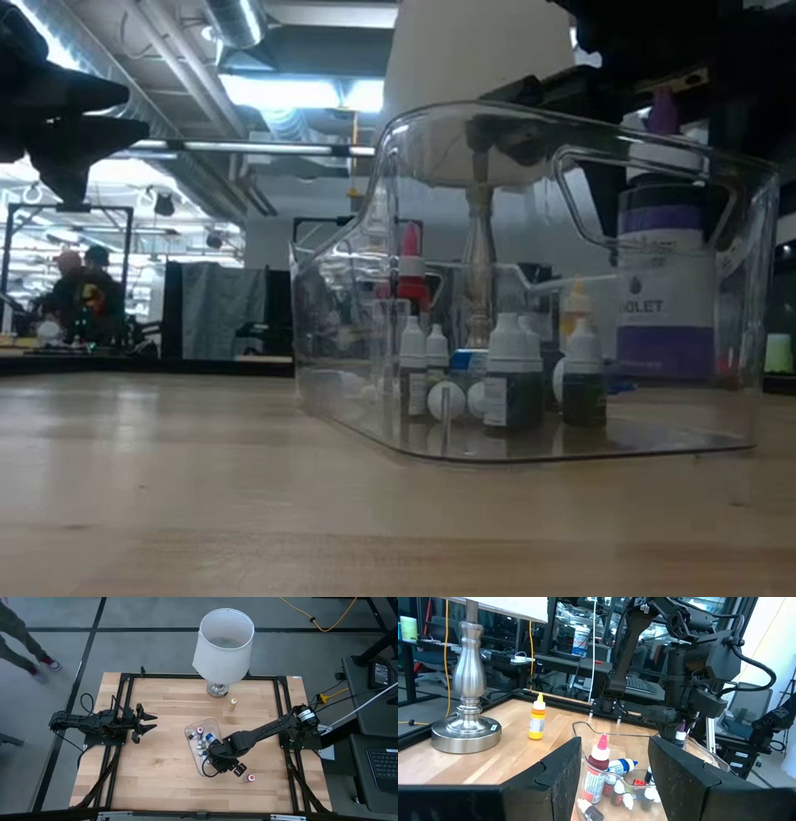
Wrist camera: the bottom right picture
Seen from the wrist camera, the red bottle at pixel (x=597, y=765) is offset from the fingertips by 1.2 cm to the left.
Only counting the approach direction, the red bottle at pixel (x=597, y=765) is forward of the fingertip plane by 16.3 cm.
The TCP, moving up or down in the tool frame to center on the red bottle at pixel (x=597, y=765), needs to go 12.6 cm down.
